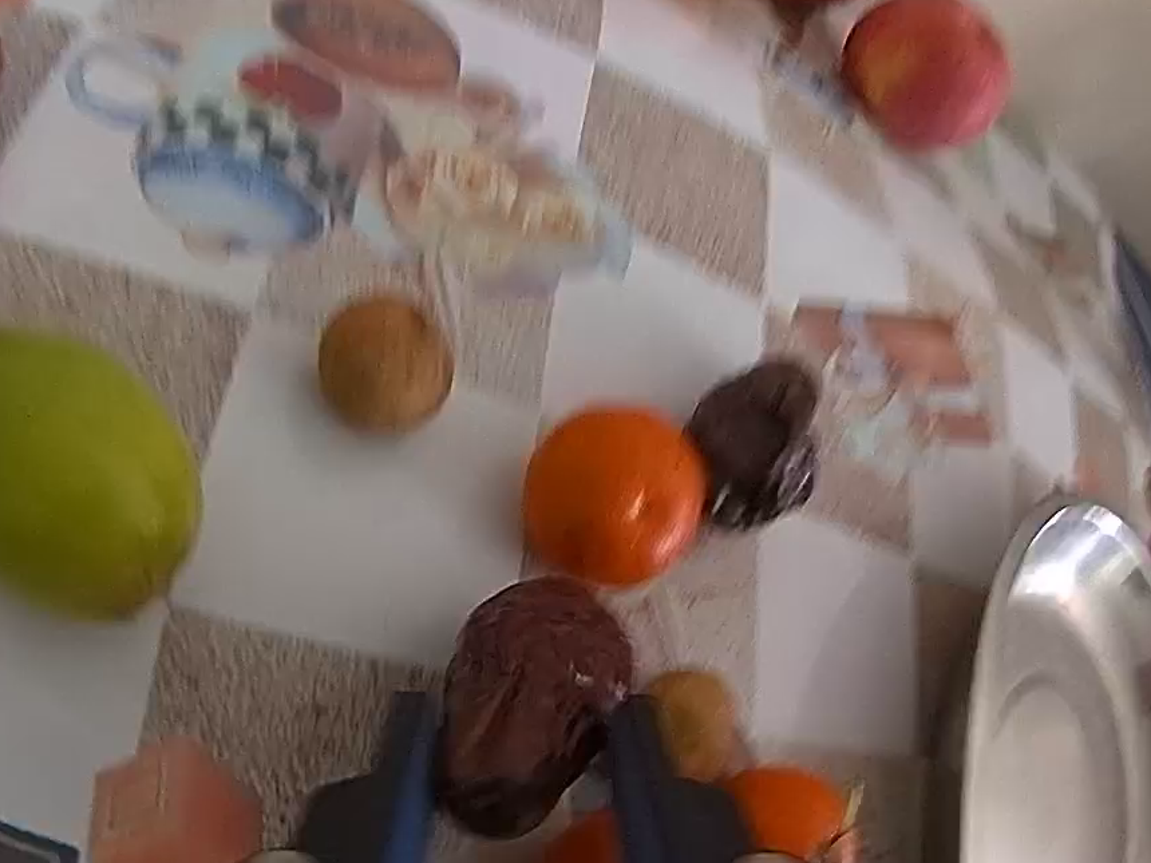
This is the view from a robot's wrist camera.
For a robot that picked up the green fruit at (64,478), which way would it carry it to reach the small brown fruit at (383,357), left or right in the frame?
right

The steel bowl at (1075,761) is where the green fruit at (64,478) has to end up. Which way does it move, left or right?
right

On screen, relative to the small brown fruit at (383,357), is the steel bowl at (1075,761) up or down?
down

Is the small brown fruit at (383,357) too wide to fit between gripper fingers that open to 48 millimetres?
No

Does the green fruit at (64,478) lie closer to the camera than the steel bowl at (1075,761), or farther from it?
closer

